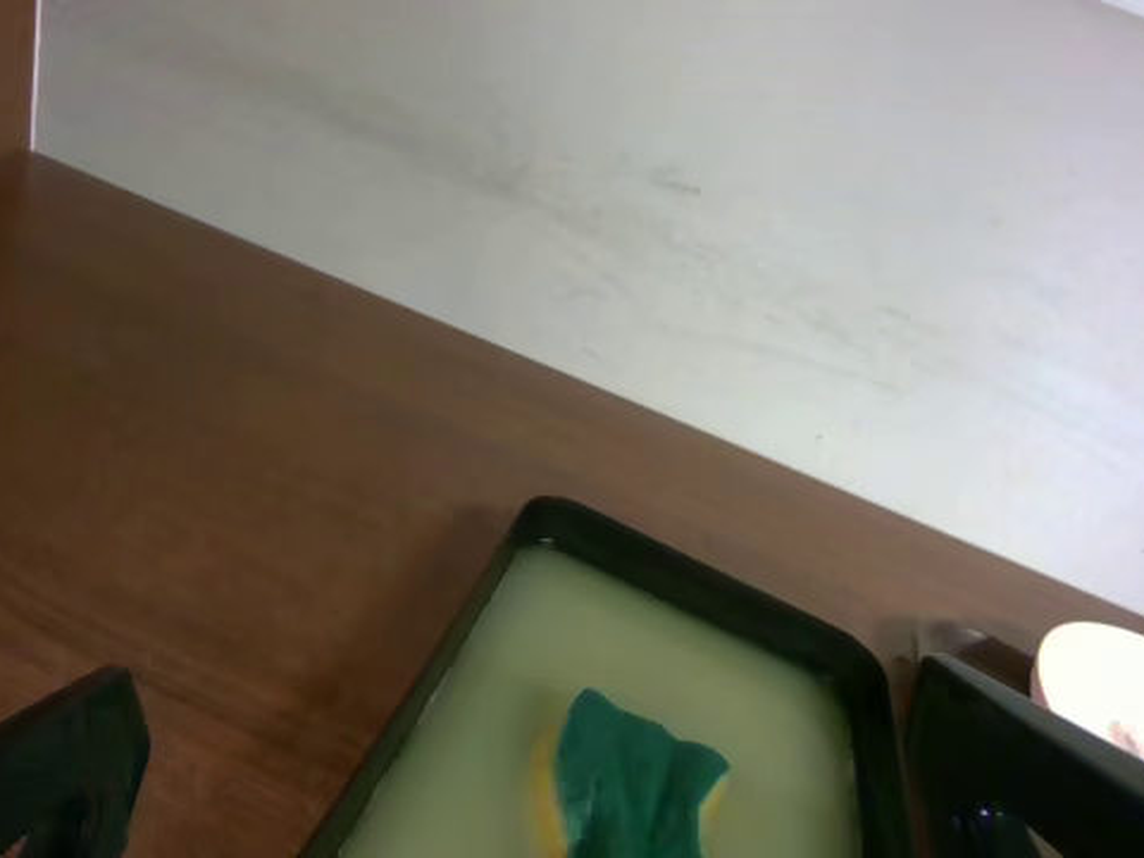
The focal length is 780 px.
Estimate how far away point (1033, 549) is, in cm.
61.4
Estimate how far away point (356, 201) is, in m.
0.624
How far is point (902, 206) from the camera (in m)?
0.540
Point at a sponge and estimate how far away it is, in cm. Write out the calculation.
Location: (628, 782)
Edges: (535, 761), (704, 817)
Size in pixels = √((704 - 535)² + (817 - 761)²) = 178 px
Physical size ≈ 6.7 cm
Distance = focal length × physical size / size in pixels = 780 × 6.7 / 178 = 29.4 cm
